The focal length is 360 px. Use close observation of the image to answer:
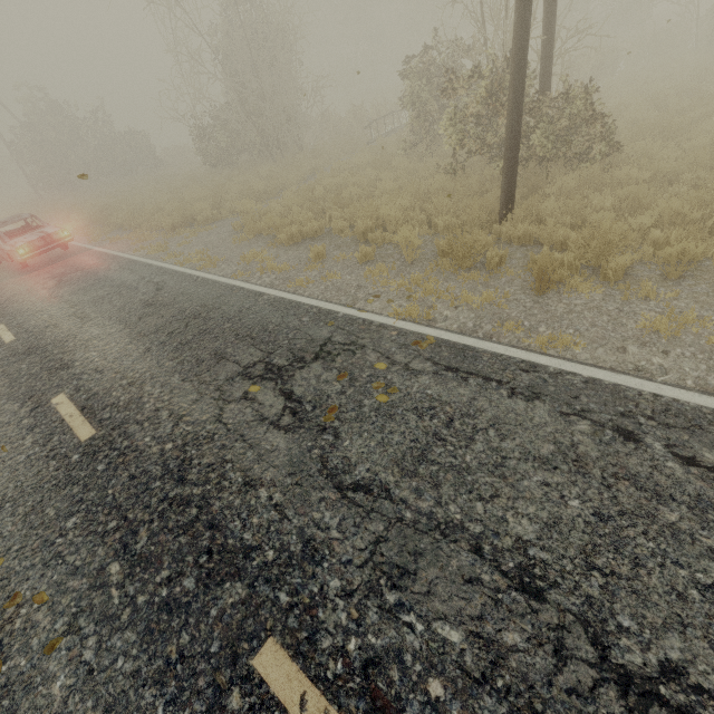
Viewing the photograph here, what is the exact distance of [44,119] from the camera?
2861 centimetres

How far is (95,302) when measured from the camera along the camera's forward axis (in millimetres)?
8102

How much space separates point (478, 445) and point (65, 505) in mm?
4130

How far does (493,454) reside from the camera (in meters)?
3.12

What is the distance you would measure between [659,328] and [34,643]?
6578 mm

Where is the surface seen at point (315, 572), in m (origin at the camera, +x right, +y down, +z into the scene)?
(-0.31, 1.59, 2.62)

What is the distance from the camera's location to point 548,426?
10.6 ft

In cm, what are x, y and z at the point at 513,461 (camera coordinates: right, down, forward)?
(133, 89, 303)

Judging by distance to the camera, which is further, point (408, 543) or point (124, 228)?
point (124, 228)

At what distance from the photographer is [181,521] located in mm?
3189

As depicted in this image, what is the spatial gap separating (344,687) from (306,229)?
8969 millimetres

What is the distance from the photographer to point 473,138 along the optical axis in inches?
368

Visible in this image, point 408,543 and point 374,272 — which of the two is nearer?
point 408,543

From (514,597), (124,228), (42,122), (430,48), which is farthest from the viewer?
(42,122)

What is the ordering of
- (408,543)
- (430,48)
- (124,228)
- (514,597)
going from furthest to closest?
(124,228) > (430,48) > (408,543) > (514,597)

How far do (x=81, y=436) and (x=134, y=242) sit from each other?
35.2ft

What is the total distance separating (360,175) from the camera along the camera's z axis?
12602 mm

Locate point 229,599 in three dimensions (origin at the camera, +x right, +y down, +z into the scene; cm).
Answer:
(-93, 177, 260)

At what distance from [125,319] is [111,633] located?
5.88 meters

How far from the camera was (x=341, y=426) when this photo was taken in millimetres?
3703

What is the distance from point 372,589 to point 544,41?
10573mm

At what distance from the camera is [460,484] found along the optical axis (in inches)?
116

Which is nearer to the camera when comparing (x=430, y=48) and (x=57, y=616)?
(x=57, y=616)
